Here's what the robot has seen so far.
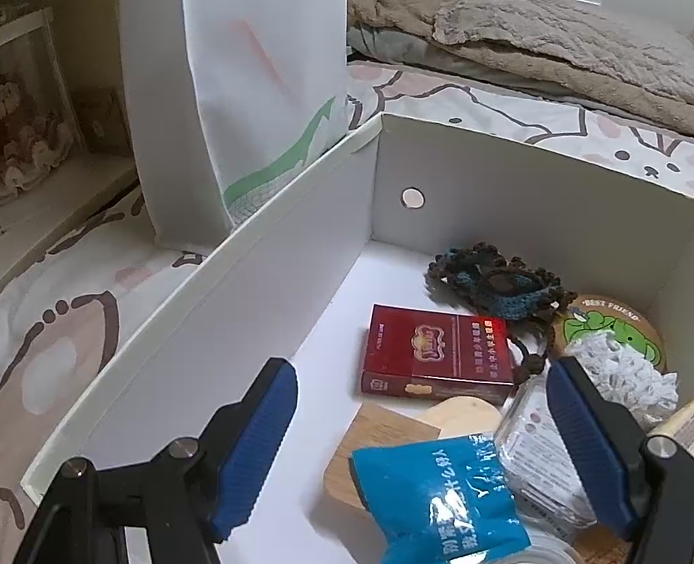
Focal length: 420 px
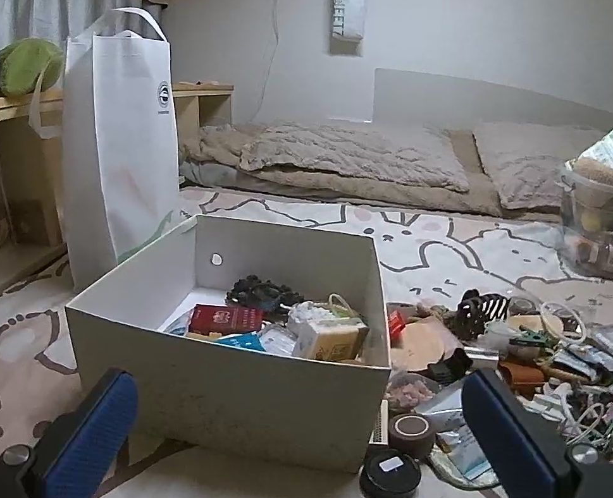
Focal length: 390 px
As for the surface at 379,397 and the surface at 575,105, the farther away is the surface at 575,105.
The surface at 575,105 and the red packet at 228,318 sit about 161 cm from each other.
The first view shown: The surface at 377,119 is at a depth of 28 cm.
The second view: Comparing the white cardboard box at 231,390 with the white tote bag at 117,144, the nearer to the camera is the white cardboard box.
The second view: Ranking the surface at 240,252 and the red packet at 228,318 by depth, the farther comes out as the surface at 240,252.
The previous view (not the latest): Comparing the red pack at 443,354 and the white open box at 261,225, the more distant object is the red pack.
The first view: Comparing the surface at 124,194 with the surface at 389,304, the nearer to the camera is the surface at 389,304.
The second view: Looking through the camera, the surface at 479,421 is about 9 cm away.
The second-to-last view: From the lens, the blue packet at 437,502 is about 15 cm away.
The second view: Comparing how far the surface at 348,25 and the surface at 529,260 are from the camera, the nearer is the surface at 529,260.
